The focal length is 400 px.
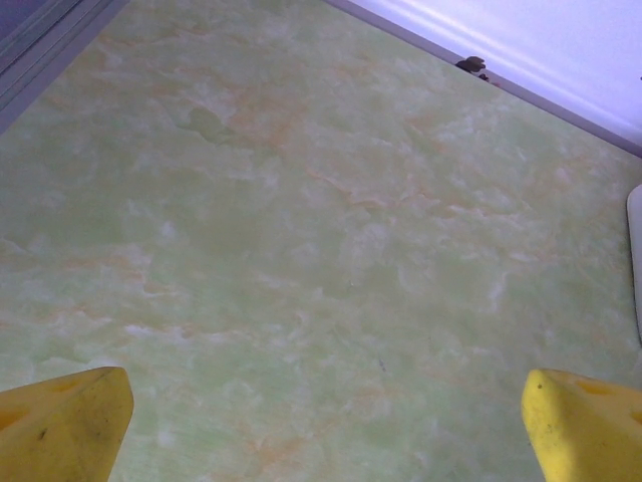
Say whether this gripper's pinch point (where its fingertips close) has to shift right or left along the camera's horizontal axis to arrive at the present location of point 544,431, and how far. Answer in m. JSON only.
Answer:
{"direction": "right", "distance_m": 0.048}

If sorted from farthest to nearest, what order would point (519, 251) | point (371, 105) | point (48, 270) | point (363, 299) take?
point (371, 105) > point (519, 251) > point (363, 299) > point (48, 270)

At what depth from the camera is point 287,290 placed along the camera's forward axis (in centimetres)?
28.4

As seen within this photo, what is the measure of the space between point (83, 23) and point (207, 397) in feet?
1.074

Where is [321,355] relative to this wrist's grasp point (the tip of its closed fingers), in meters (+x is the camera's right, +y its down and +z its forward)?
(-0.001, 0.050, 0.177)

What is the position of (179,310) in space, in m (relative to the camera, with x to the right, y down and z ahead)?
(-0.093, 0.046, 0.259)

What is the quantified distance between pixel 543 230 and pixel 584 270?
0.174 feet

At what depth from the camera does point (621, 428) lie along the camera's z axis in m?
0.065

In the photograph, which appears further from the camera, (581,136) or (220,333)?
(581,136)

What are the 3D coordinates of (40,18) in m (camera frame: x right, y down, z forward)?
(-0.243, -0.192, 0.339)

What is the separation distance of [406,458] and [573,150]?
14.99 inches

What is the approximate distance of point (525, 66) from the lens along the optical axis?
447mm

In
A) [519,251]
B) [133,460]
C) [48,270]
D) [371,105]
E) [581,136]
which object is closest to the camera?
[133,460]

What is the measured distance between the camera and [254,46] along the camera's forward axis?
0.372m

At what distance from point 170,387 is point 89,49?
278 millimetres

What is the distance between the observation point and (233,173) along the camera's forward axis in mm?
311

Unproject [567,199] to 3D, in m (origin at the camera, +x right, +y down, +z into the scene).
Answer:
(0.255, -0.043, 0.405)

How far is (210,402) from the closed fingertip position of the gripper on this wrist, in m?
0.177

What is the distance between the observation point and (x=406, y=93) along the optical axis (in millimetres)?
403

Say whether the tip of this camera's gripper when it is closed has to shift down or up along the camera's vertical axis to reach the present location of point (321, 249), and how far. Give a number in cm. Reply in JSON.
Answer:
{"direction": "up", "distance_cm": 2.3}

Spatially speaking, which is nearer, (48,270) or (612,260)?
(48,270)

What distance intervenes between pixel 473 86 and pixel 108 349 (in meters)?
0.432

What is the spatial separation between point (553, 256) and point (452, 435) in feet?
0.651

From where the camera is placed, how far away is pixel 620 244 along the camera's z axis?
39.9 cm

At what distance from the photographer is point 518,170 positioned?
0.402 meters

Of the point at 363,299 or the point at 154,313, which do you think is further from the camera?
the point at 363,299

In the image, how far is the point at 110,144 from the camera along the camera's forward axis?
0.293 metres
